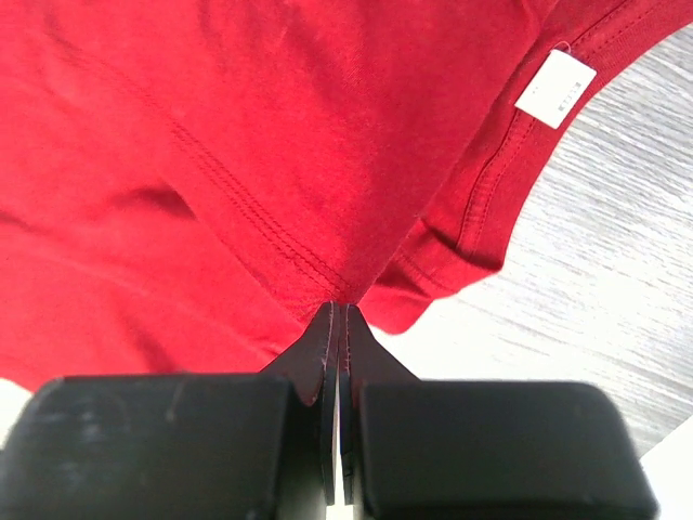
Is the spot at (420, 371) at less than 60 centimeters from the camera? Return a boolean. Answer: True
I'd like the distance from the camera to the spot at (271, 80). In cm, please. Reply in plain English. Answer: 19.0 centimeters or so.
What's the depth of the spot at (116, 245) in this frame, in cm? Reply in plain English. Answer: It's roughly 24.1 centimeters from the lens.
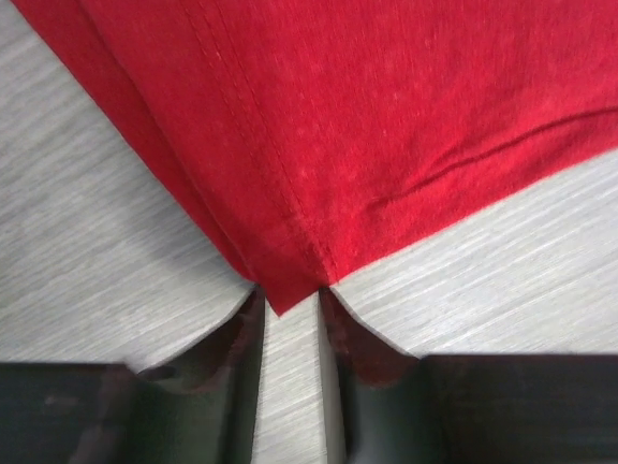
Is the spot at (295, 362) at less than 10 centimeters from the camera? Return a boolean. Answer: False
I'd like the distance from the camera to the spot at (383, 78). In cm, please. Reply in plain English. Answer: 10.9 centimeters or so.
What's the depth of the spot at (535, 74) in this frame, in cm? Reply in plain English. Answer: It's roughly 11.6 centimeters from the lens.
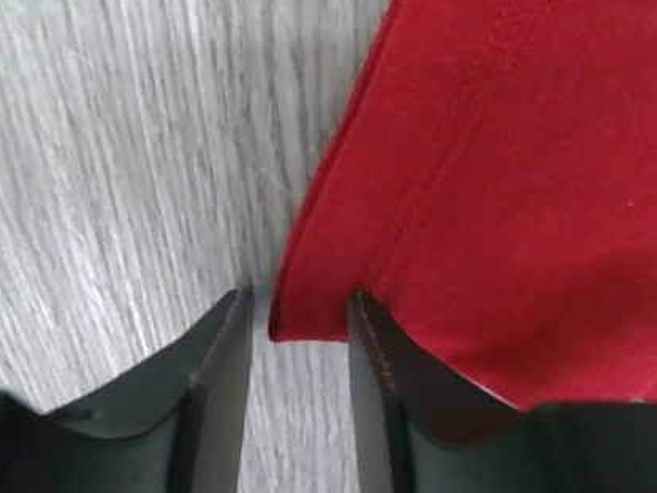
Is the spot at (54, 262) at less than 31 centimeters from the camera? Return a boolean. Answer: True
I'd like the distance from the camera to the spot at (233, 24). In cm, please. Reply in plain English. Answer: 11.4 centimeters or so.
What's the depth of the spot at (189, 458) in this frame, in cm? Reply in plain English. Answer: It's roughly 6.7 centimeters from the lens.
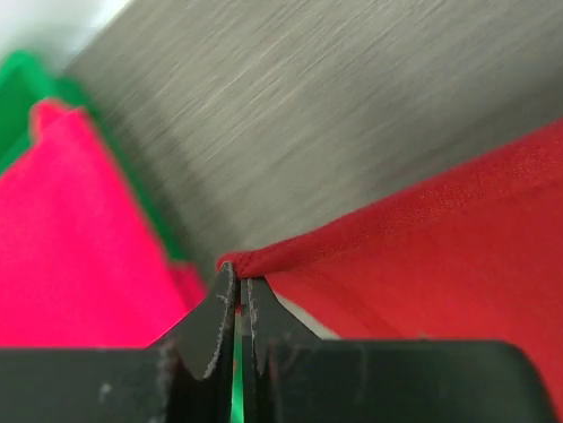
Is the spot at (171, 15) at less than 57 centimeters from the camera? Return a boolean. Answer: True
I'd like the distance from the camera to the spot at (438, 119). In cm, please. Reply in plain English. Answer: 30.0 centimeters or so.
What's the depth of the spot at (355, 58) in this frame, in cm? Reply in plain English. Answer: It's roughly 31.4 centimeters from the lens.
